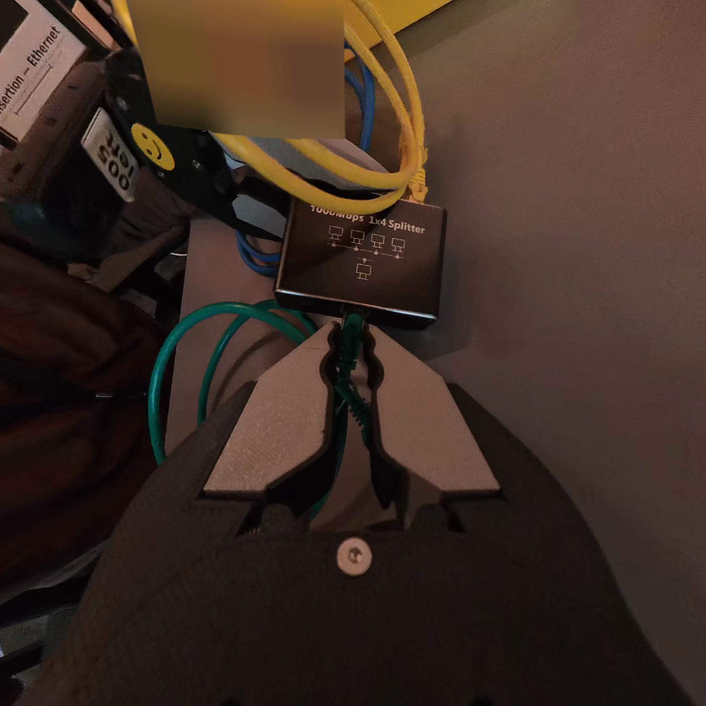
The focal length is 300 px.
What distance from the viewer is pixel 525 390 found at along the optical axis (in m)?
0.144

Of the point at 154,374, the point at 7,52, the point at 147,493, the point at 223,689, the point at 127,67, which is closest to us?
the point at 223,689

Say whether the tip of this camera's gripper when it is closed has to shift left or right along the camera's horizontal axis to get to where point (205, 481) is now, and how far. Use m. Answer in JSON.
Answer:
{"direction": "left", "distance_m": 0.032}

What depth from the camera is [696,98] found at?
0.147 meters

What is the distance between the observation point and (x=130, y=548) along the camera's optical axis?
0.177 ft

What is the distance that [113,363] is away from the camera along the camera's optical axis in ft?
1.161

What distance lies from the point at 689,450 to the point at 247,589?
161mm

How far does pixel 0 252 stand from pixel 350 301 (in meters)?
0.397

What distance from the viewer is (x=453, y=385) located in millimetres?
95

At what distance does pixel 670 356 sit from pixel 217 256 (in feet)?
1.073

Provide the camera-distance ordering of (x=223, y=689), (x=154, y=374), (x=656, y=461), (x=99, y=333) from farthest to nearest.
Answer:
1. (x=99, y=333)
2. (x=154, y=374)
3. (x=656, y=461)
4. (x=223, y=689)

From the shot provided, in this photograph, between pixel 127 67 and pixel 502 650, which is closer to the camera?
pixel 502 650

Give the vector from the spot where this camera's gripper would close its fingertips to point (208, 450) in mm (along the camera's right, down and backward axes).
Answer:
(-35, 38, 81)

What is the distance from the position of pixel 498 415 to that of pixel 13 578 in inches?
17.21

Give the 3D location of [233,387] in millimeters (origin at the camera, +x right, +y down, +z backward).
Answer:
(-93, 26, -230)

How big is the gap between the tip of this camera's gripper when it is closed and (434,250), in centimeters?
5.7

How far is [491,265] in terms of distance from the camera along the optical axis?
6.64 inches

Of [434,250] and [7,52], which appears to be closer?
[434,250]

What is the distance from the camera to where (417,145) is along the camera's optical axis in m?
0.156

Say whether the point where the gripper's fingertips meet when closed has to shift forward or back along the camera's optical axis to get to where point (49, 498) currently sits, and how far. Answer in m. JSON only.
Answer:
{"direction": "forward", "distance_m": 0.129}

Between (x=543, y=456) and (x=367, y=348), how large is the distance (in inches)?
3.70

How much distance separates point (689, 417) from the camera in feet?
0.382

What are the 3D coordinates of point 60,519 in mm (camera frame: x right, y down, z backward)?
(-287, 163, -290)

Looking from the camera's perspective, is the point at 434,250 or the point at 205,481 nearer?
the point at 205,481

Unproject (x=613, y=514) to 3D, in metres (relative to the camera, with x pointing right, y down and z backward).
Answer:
(0.104, 0.065, -0.118)

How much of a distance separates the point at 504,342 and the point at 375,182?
10.0cm

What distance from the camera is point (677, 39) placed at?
0.159 m
